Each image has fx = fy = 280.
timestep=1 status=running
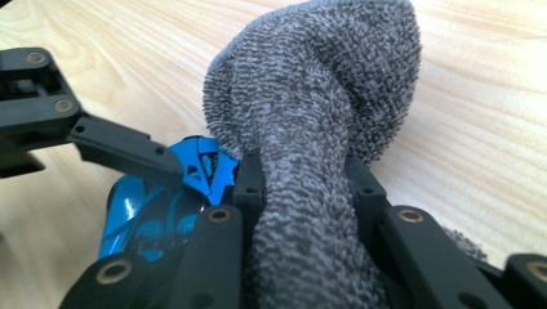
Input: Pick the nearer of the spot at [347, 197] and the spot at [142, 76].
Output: the spot at [347, 197]
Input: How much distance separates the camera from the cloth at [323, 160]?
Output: Roughly 7.1 centimetres.
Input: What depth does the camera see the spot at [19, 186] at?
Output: Close to 18.0 centimetres.
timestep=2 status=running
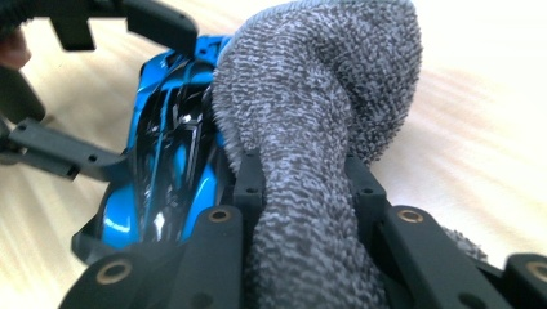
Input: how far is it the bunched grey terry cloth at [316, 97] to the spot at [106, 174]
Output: That's roughly 9.3 centimetres.
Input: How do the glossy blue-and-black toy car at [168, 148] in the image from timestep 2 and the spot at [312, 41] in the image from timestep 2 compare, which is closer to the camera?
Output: The nearer one is the spot at [312, 41] in the image from timestep 2.
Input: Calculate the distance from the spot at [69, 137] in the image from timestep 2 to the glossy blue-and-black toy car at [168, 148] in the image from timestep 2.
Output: Straight line: 3.8 centimetres.
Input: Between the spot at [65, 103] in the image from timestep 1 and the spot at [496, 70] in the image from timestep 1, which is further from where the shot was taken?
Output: That's the spot at [496, 70] in the image from timestep 1.
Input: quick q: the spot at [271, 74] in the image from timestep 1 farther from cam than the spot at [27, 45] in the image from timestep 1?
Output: No.
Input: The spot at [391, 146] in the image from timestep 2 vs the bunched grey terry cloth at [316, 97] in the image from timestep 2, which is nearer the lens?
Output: The bunched grey terry cloth at [316, 97] in the image from timestep 2 is closer.
